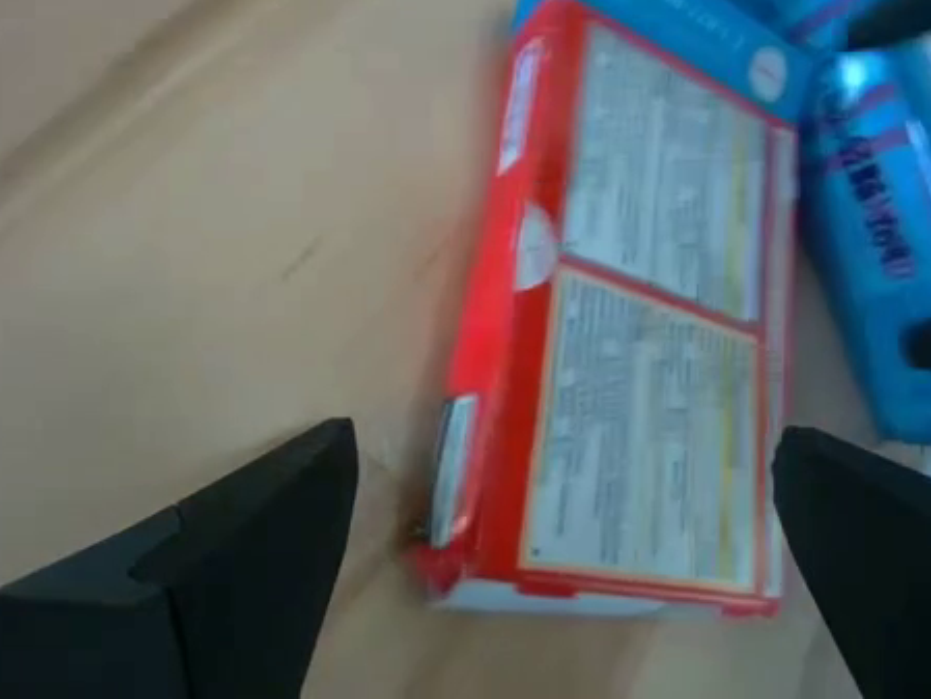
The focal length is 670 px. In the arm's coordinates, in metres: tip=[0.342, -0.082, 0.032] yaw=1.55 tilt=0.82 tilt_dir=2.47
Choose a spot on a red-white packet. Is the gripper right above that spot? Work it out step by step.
Red-white packet: at (633, 347)
Spot straight below the gripper: (529, 455)
Error right in the image ≈ 0.023 m
Error up in the image ≈ 0.022 m
Image right, in the arm's axes = (cos(yaw), sin(yaw)) = (cos(1.55), sin(1.55)) = (0.021, 1.000)
Image up, in the arm's axes = (-sin(yaw), cos(yaw)) = (-1.000, 0.021)
Move = error right * image right + error up * image up = 0.023 * (0.021, 1.000) + 0.022 * (-1.000, 0.021) = (-0.022, 0.023) m
Target = tip + move = (0.342, -0.082) + (-0.022, 0.023) = (0.320, -0.059) m
Length of the move = sqrt((-0.022)^2 + 0.023^2) = 0.032 m
Lined up (within 0.02 m)? 0.032 >= 0.02, so no
